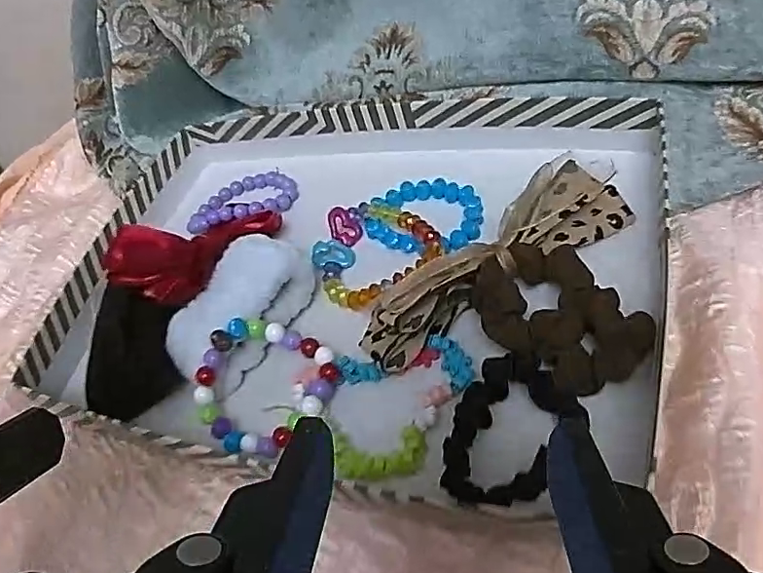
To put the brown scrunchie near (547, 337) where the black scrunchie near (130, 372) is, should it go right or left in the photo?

left

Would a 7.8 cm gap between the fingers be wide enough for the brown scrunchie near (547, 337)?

yep

